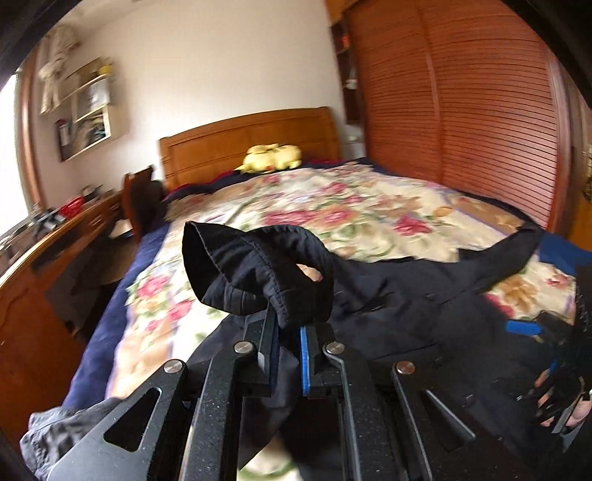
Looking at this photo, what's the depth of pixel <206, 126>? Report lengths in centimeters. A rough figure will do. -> 148
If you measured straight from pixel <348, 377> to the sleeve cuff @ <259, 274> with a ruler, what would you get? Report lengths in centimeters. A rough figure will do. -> 6
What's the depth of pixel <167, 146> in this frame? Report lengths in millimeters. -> 1441
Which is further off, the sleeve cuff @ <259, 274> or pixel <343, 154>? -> pixel <343, 154>
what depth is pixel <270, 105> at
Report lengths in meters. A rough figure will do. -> 1.59
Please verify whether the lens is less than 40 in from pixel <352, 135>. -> no
